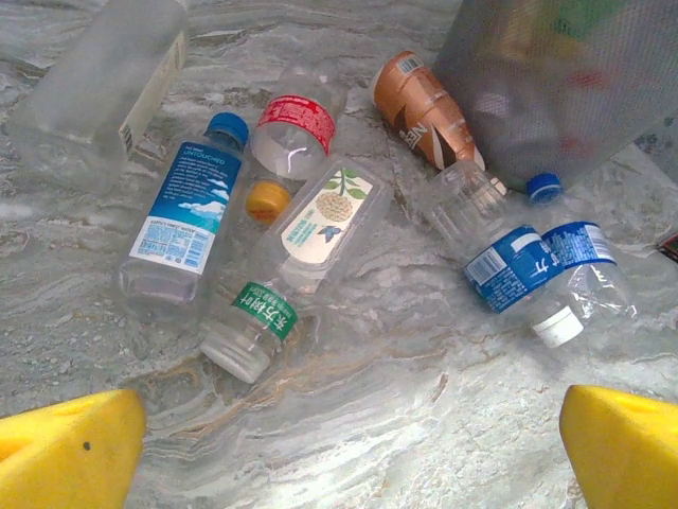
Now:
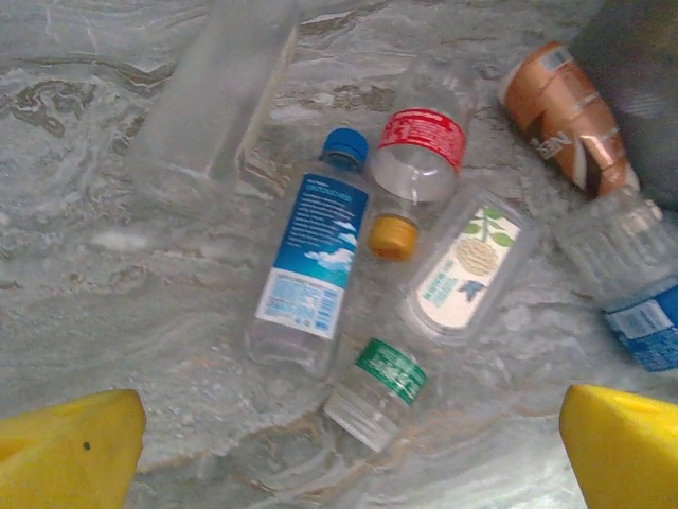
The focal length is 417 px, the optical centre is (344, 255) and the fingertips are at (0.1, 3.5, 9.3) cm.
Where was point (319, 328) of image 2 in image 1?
[189, 264]
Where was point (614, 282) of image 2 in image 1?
[464, 238]
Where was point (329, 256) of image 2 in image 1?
[202, 206]
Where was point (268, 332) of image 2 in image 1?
[140, 269]
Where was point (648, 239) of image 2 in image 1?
[486, 199]
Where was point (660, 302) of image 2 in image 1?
[496, 248]
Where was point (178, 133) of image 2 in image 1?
[61, 104]
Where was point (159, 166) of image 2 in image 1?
[42, 132]
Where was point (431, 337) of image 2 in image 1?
[295, 274]
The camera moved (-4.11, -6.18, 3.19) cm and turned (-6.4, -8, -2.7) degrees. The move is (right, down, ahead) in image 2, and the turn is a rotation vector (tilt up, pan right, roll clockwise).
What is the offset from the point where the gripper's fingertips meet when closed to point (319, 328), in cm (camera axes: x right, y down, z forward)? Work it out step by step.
In image 1: (189, 264)
Lens distortion: small
Without the rotation = (189, 264) rotated by (6.4, 8, 2.7) degrees = (253, 212)
Parallax in y = 212 - 328 = -116 px
Pixels from centre = 212 - 255 = -43 px
Depth = (focal length × move down - pixels from centre × move ahead) / parallax = (417 × (-6.18) - (-43) × 3.19) / (-116) = (-2577.06 - (-137.17)) / (-116) = -2439.89 / (-116) = 21.0 cm
Right of the camera = (x - centre x) × depth / focal length = (319 - 344) × 21.0 / 417 = -1.3 cm
Down from the camera = (y - centre y) × depth / focal length = (328 - 255) × 21.0 / 417 = 3.7 cm
From the fingertips = (right, down, depth) - fingertips = (-1.3, 3.7, 21.0) - (0.1, 3.5, 9.3) = (-1.4, 0.2, 11.7) cm
Is that point where the fingertips would close? no
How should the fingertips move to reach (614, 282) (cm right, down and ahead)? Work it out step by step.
In image 1: (464, 238)
Lens distortion: small
Without the rotation = (464, 238) rotated by (6.4, 8, 2.7) degrees = (534, 196)
Parallax in y = 196 - 282 = -86 px
Pixels from centre = 196 - 255 = -59 px
Depth = (focal length × move down - pixels from centre × move ahead) / parallax = (417 × (-6.18) - (-59) × 3.19) / (-86) = (-2577.06 - (-188.21)) / (-86) = -2388.85 / (-86) = 27.8 cm
Right of the camera ≈ 18.3 cm
Down from the camera ≈ 1.9 cm
From the fingertips = (right, down, depth) - fingertips = (18.3, 1.9, 27.8) - (0.1, 3.5, 9.3) = (18.2, -1.6, 18.5) cm
Is that point where the fingertips would close? no
